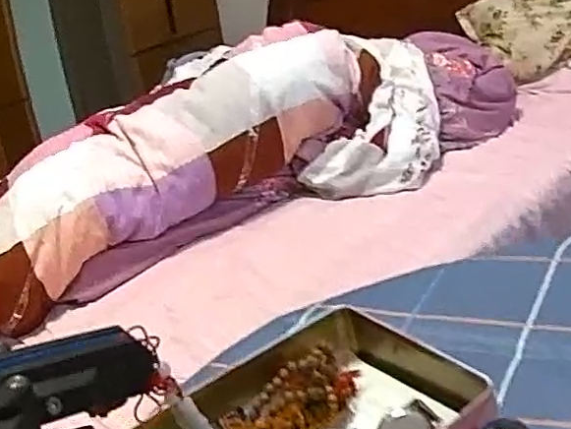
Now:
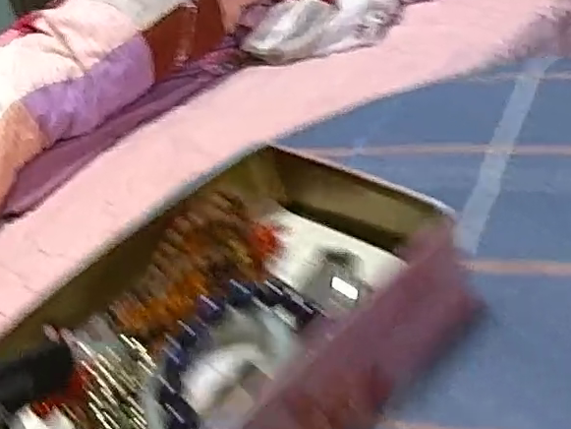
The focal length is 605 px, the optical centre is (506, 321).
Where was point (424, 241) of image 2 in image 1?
[470, 400]
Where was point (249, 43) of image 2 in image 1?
[304, 176]
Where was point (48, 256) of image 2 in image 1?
hidden
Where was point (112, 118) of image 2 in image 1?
[175, 228]
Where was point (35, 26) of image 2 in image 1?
[107, 127]
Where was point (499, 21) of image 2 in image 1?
[531, 174]
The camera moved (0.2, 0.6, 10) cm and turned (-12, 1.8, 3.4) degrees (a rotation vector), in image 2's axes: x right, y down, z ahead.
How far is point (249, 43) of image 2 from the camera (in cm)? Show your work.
Same point in image 1: (304, 176)
Lens distortion: too large to triangulate
Depth ≈ 93.4 cm
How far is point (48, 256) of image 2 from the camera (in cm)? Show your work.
Same point in image 1: hidden, so can't triangulate
Depth ≈ 62.1 cm
